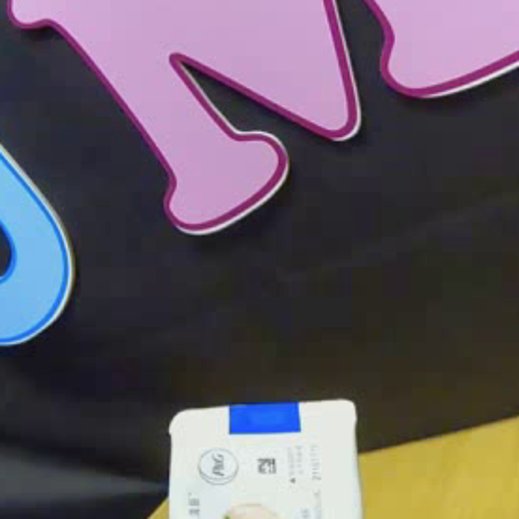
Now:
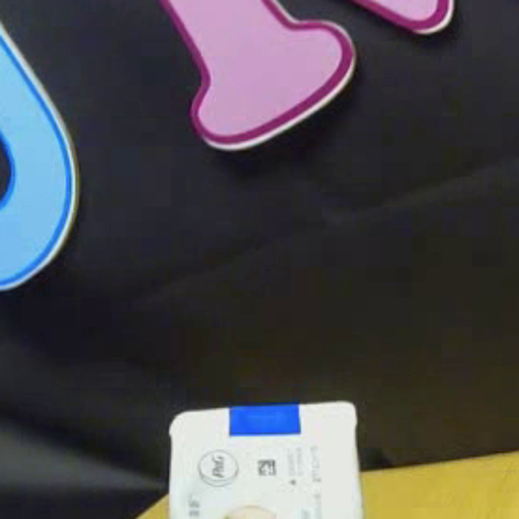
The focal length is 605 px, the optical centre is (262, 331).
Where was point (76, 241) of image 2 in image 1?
[74, 303]
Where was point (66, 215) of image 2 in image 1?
[65, 285]
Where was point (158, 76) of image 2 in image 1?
[131, 173]
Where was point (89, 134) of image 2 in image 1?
[77, 218]
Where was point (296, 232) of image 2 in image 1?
[257, 289]
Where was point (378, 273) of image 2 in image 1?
[325, 315]
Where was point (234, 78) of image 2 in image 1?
[194, 179]
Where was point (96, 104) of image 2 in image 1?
[79, 192]
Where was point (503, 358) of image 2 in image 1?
[430, 369]
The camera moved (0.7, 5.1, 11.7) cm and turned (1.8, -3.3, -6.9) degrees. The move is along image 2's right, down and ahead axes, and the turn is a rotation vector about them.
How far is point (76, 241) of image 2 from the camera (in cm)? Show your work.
Match in image 1: (74, 303)
Lens distortion: too large to triangulate
Depth by eye ~ 49.8 cm
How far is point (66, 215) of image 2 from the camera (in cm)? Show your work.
Match in image 1: (65, 285)
Lens distortion: too large to triangulate
Depth by eye ~ 48.4 cm
